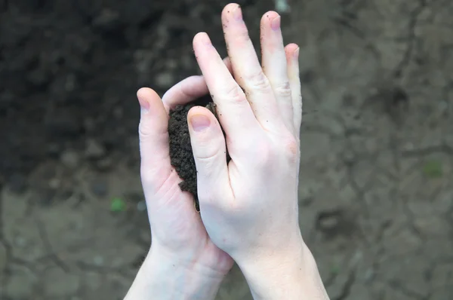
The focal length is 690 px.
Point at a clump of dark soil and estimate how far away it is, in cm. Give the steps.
Position in the image: (185, 145)
Edge pixels: (186, 104), (195, 208)
Span in the image = √((195 - 186)² + (208 - 104)²) = 104 px
Actual span ≈ 7.2 cm
Distance from the camera = focal length × actual span / span in the image = 690 × 7.2 / 104 = 47.8 cm
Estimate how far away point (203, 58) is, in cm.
44.3
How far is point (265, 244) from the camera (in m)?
0.449
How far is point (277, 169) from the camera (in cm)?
43.9
